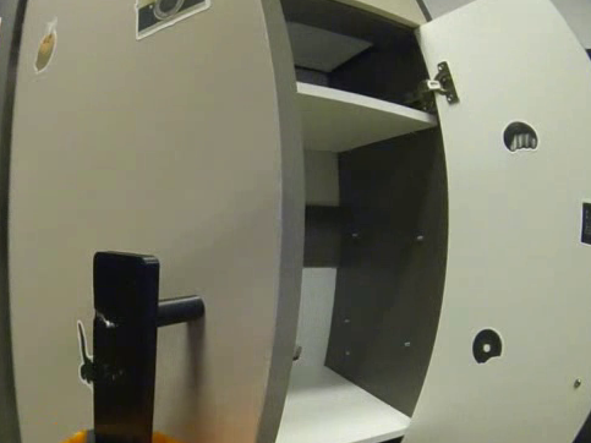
- distance from camera to the spot at 38,375? Round it.
- Around 20 cm.
- How far does the camera sit from the spot at 32,71? Round it.
- 22 cm from the camera.
- Determine whether the spot at 12,157 or the spot at 324,94 is closer to the camera.
- Going with the spot at 12,157.
- Who's closer to the camera, the spot at 414,428 or the spot at 409,140?
- Should be the spot at 414,428.
- If you stretched a string from the spot at 324,94 straight to the spot at 32,71, how long would it be? Round it.
- I'd say 28 cm.
